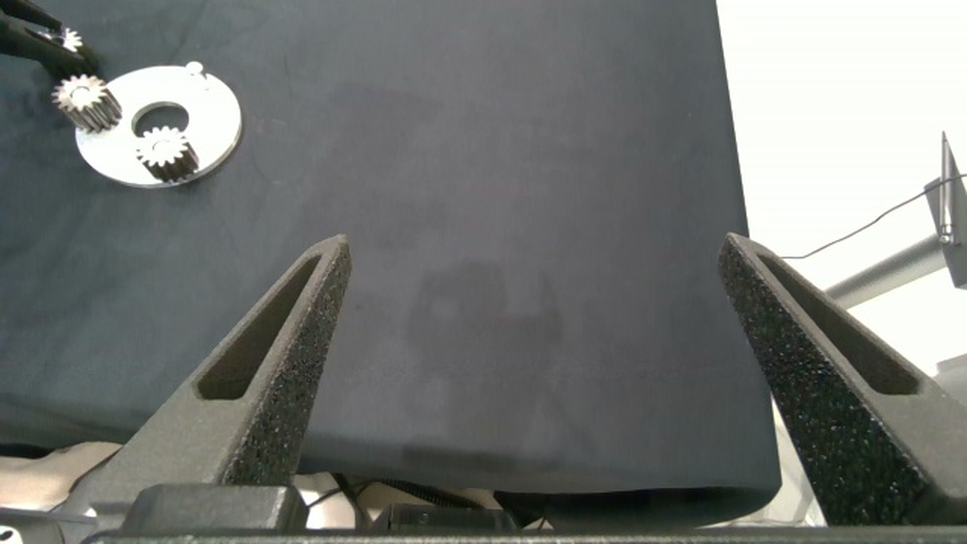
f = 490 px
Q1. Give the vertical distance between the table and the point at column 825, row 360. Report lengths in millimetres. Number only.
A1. 325

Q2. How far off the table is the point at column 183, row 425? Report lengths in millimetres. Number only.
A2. 320

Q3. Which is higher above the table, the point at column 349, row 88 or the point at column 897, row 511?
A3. point at column 897, row 511

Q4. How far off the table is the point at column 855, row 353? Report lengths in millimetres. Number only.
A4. 323

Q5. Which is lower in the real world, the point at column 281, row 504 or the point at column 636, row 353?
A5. point at column 636, row 353

